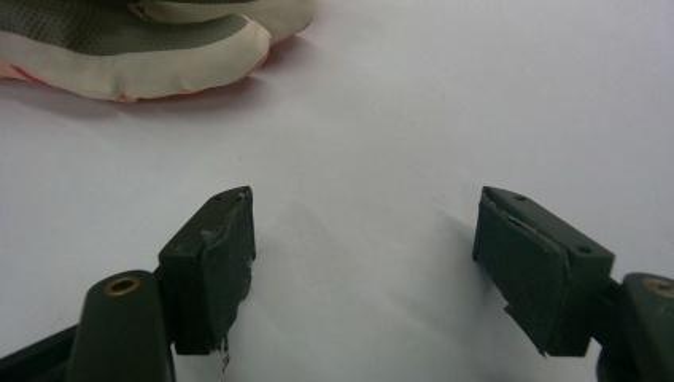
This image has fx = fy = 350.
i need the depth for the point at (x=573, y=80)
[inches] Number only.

6.3

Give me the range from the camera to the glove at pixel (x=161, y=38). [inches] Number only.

4.6

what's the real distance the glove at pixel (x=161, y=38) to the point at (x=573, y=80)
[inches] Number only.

6.9

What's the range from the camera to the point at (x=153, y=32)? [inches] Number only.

4.6

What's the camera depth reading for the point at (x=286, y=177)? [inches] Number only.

5.1

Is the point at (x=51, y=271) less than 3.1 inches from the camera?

no

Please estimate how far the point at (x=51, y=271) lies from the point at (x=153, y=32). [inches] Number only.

3.3

